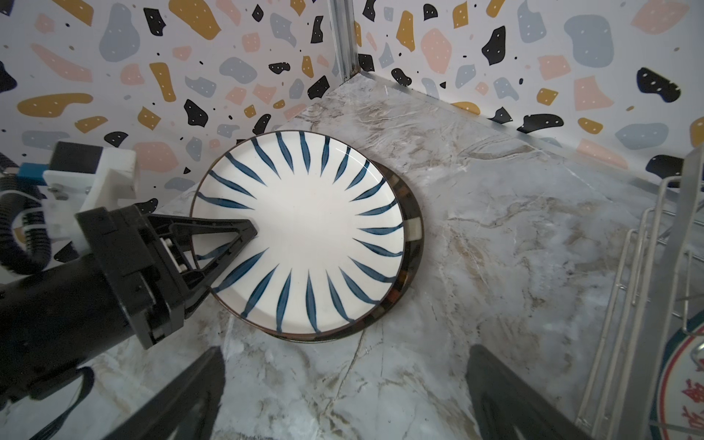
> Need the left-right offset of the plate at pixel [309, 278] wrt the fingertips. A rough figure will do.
left by 4cm
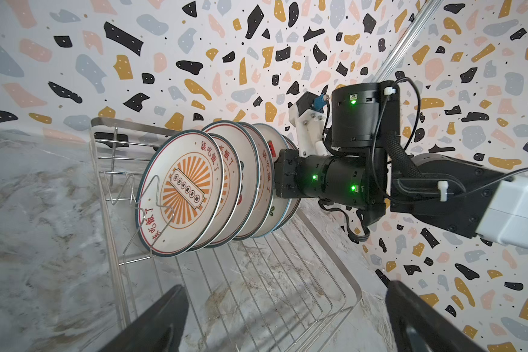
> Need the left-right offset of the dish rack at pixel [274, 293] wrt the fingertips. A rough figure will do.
left by 2cm
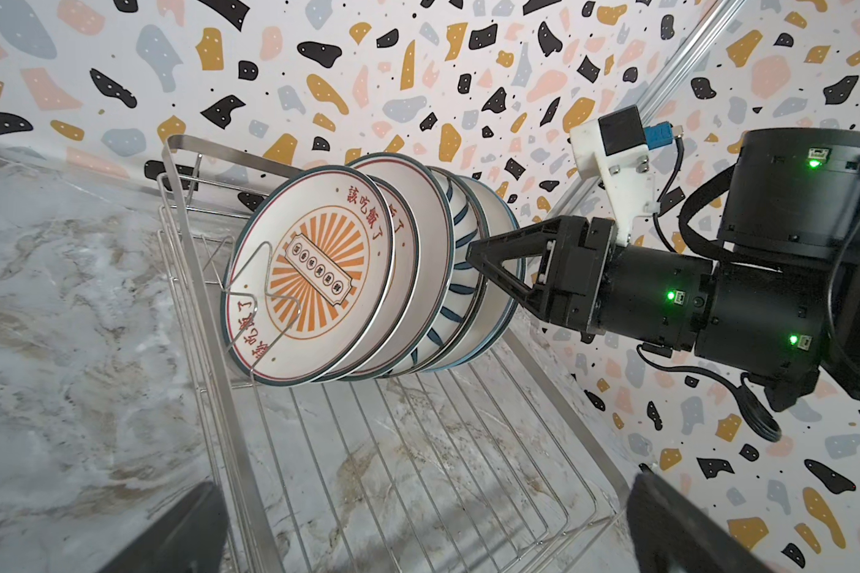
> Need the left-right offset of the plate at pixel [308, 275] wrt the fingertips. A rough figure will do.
left by 10cm
